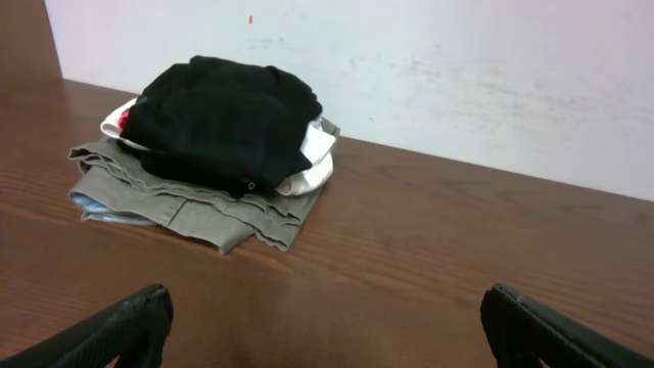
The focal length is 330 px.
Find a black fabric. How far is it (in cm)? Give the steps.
Pixel: (223, 112)
Edge pixels: (132, 106), (305, 133)
Size in pixels = √((305 − 132)² + (133 − 106)²) = 175 px
Physical size ≈ 16.7 cm
Depth = focal length × physical size ÷ size in pixels = 330 × 16.7 ÷ 175 = 31.5 cm
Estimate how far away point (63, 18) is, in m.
0.575
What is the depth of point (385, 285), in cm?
32.8
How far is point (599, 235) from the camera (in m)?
0.480
